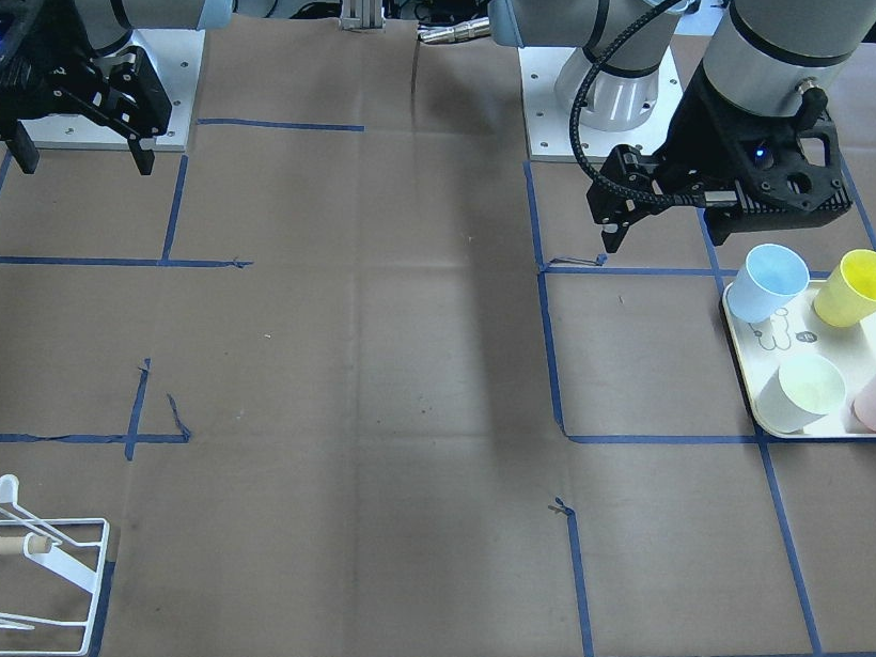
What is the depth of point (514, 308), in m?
0.951
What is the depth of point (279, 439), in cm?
84.9
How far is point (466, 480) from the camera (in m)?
0.836
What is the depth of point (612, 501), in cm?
83.2
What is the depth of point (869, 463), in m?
0.869
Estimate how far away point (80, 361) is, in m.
0.883
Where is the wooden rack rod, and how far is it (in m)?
(27, 544), 0.606 m
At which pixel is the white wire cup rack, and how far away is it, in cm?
(33, 606), 74.8 cm
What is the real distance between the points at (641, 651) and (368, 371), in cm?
42.3
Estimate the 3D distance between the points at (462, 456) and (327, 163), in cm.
46.6
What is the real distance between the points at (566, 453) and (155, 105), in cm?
57.2
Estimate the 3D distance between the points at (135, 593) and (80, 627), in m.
0.057
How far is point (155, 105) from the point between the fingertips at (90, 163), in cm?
10.1
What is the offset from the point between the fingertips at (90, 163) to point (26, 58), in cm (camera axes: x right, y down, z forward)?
1.6, -3.8, -12.8
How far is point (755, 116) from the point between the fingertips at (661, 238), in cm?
17.0
